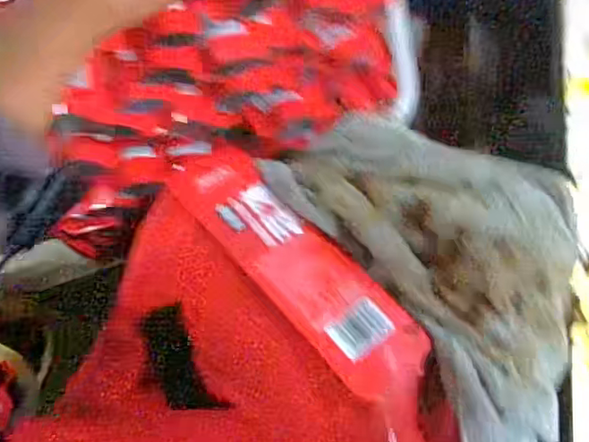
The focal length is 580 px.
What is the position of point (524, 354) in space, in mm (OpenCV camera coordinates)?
(179, 104, 451)

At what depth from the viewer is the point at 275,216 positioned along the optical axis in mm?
496

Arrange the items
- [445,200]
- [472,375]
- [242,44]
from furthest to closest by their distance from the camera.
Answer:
[242,44], [445,200], [472,375]

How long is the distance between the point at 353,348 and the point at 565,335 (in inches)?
7.10

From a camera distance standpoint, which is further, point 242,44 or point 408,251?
point 242,44

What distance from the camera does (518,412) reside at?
445 millimetres

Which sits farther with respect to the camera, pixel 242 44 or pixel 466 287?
pixel 242 44

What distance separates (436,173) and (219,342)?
0.23 metres

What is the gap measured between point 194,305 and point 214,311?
0.056ft

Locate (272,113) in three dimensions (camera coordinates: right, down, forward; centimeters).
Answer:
(-2.1, -10.4, 56.0)

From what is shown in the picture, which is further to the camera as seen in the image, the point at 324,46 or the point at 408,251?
the point at 324,46

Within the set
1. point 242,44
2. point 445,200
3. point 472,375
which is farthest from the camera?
point 242,44

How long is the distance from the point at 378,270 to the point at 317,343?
0.09 metres

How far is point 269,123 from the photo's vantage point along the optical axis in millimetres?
560

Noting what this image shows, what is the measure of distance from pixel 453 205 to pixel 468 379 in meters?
0.14

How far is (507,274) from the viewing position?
457mm

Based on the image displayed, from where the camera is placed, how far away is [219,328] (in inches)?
16.95

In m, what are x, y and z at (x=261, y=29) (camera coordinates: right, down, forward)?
(-0.030, -0.177, 0.538)

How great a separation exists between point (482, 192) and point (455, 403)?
0.560ft

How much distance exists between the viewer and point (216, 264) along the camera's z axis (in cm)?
46.3

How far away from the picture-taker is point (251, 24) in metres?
0.53

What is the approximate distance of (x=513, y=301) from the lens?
1.487ft

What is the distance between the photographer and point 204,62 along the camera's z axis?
0.53 m
